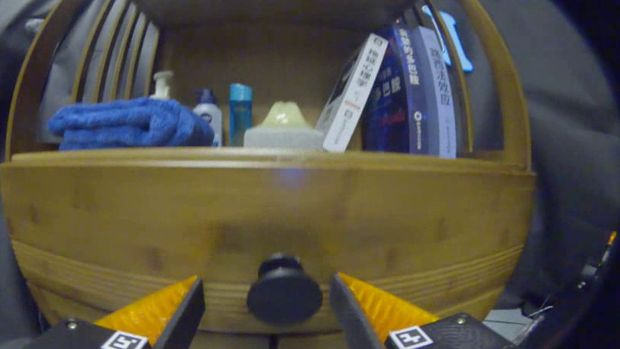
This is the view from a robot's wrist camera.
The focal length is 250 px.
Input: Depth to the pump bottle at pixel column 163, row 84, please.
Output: ~38.9cm
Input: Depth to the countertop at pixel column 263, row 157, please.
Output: ~14.6cm
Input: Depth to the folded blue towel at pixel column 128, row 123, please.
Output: ~18.2cm
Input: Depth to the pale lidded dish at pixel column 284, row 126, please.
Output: ~21.3cm
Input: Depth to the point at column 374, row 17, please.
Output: ~46.1cm
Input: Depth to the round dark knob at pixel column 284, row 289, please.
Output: ~10.6cm
